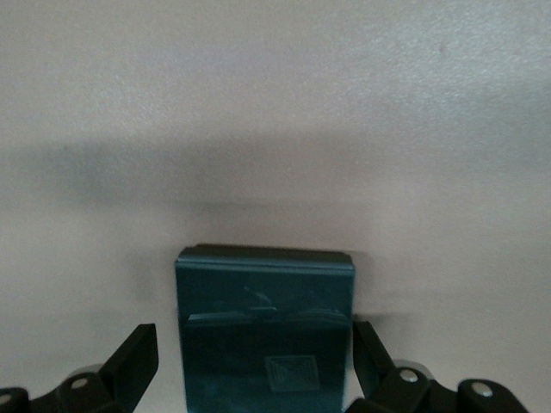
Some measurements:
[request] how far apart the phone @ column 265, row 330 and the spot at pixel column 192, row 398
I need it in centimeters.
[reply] approx. 4.5cm
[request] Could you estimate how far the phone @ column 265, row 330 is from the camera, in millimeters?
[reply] approx. 129mm
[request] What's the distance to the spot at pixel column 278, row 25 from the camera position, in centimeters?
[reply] approx. 12.0cm
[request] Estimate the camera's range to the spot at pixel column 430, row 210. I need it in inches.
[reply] approx. 5.1in
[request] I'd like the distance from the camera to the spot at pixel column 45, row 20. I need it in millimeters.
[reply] approx. 127mm
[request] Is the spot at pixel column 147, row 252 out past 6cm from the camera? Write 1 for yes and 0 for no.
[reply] 1
